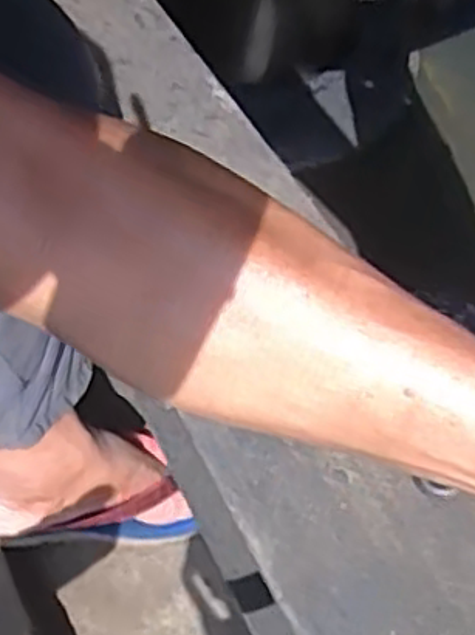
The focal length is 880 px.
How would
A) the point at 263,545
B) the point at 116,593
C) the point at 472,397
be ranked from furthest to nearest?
1. the point at 116,593
2. the point at 263,545
3. the point at 472,397

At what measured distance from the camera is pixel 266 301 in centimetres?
28.9

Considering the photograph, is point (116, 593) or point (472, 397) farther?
point (116, 593)

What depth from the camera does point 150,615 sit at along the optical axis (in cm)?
75.4

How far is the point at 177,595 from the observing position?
0.766m

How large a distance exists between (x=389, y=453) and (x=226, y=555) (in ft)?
0.805

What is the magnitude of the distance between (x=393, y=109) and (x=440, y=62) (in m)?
0.104

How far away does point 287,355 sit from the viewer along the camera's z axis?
0.953ft

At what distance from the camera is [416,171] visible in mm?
1058

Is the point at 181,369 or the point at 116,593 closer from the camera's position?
the point at 181,369

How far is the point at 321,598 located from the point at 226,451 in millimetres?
78

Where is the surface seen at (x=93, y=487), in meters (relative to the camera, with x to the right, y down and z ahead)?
(-0.115, 0.134, 0.697)

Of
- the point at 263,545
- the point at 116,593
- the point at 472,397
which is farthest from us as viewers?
the point at 116,593

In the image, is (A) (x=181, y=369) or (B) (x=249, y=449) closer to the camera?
(A) (x=181, y=369)

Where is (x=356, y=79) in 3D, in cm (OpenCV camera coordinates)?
(14.2, -28.6, 106.4)

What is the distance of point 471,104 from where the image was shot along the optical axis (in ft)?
3.598

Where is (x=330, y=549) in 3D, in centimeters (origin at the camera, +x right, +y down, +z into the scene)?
(4.1, 10.4, 40.3)

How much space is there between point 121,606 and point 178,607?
0.049 m

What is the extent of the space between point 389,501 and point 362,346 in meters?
0.149

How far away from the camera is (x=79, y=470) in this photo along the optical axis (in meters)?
0.674

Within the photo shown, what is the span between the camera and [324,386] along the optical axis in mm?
292

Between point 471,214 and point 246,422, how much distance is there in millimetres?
788

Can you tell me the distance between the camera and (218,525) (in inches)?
20.72
